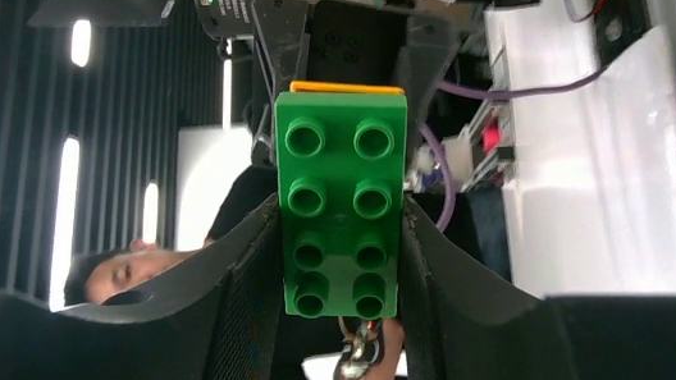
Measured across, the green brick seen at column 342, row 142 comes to 3.0 cm.
